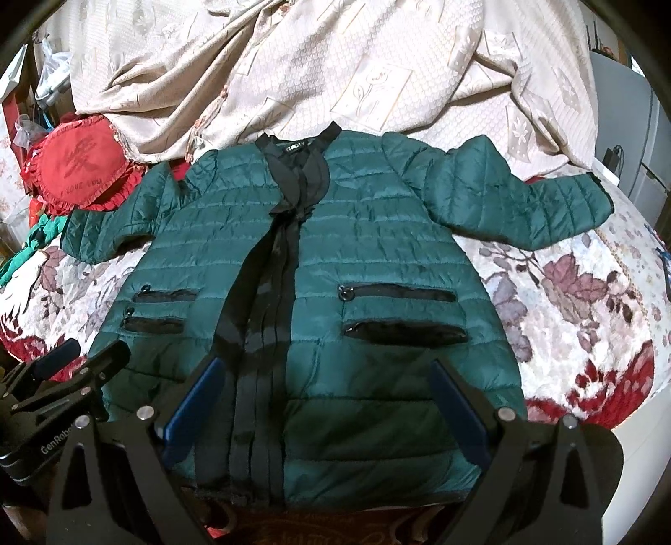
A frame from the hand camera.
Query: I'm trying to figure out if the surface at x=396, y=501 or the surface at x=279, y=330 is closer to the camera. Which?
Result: surface at x=396, y=501
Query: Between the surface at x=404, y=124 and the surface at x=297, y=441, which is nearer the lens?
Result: surface at x=297, y=441
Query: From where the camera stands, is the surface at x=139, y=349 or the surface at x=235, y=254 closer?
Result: surface at x=139, y=349
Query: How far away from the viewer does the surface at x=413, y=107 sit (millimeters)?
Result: 386
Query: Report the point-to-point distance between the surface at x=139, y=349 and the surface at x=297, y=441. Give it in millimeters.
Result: 185
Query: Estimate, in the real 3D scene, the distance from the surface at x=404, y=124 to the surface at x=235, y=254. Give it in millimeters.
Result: 396
